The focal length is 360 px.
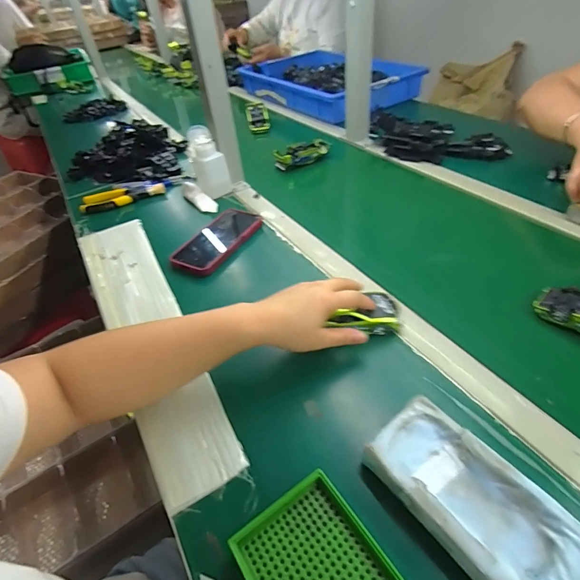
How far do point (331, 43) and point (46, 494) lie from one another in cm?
153.4

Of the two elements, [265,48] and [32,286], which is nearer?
[32,286]

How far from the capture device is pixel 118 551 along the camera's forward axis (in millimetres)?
492

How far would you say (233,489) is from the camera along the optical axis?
329 mm

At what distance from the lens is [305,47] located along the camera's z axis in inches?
56.09

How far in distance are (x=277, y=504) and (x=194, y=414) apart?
0.134 metres

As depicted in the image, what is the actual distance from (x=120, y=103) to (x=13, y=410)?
4.426 feet

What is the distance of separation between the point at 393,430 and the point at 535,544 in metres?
0.120

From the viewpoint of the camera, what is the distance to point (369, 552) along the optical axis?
27.5 centimetres

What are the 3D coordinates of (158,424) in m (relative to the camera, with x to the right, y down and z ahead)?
(-0.139, 0.142, 0.383)

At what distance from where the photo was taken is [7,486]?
0.542 meters

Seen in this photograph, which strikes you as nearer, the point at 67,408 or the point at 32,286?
the point at 67,408

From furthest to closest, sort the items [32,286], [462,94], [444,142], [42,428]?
[462,94], [32,286], [444,142], [42,428]

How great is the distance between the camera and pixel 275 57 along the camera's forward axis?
1.364 metres

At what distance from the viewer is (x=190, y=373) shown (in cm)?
37.9

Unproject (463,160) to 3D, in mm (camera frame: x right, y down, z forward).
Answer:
(364, -271, 760)

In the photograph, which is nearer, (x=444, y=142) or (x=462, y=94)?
(x=444, y=142)

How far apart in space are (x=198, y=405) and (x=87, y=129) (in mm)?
1235

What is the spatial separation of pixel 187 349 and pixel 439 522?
262mm

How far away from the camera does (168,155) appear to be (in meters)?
0.877

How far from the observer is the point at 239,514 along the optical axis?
31.3cm

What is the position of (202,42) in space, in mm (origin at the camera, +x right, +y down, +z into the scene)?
(-145, -410, 603)

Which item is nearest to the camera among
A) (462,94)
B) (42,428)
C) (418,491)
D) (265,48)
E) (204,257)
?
(418,491)
